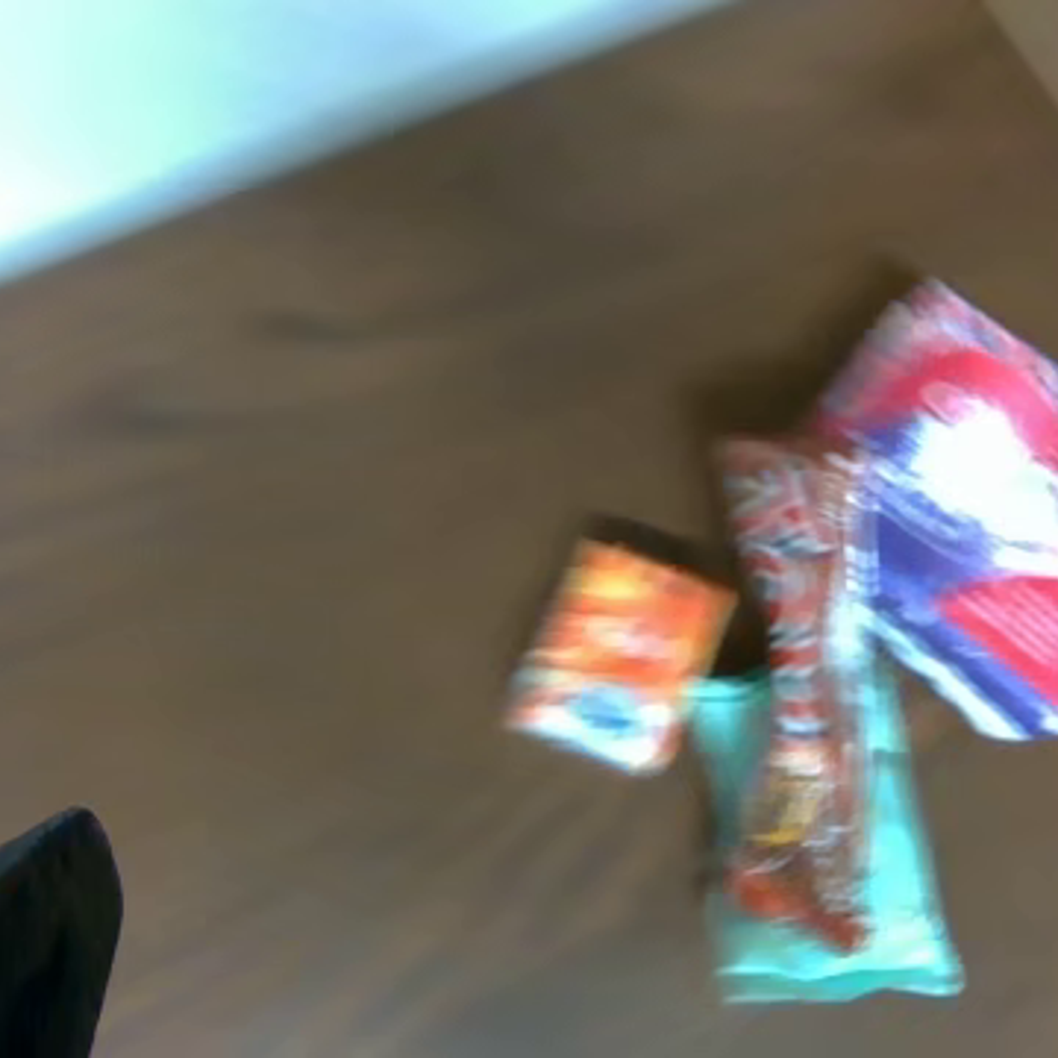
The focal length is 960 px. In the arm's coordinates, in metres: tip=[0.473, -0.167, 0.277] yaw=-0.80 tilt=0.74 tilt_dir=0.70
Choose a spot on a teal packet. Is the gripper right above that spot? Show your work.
Teal packet: at (780, 968)
Spot straight below the gripper: (530, 840)
Gap right in the picture ~ 0.088 m
Gap up in the picture ~ -0.042 m
Picture right, in the arm's axes = (cos(yaw), sin(yaw)) = (cos(-0.80), sin(-0.80)) = (0.697, -0.717)
Picture up, in the arm's axes = (-sin(yaw), cos(yaw)) = (0.717, 0.697)
Move = gap right * picture right + gap up * picture up = 0.088 * (0.697, -0.717) + (-0.042) * (0.717, 0.697) = (0.031, -0.092) m
Target = tip + move = (0.473, -0.167) + (0.031, -0.092) = (0.504, -0.259) m
Distance to move = sqrt(0.031**2 + (-0.092)**2) = 0.097 m
Lined up (within 0.02 m)? 0.097 >= 0.02, so no
